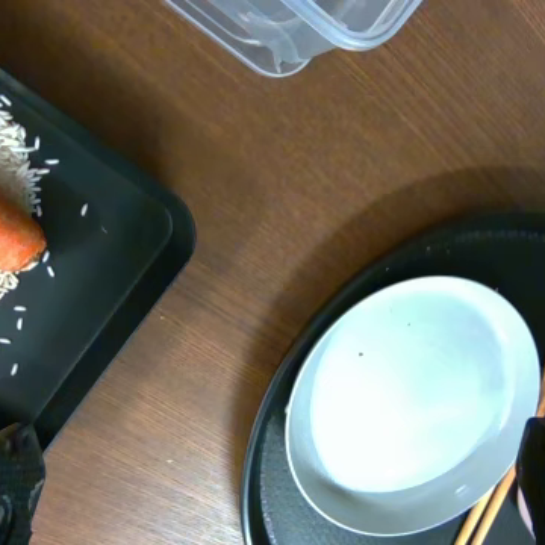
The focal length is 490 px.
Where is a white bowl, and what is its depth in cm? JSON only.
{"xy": [415, 394], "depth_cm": 34.3}
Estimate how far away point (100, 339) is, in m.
0.282
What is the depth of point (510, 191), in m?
0.335
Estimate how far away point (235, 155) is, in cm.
28.3
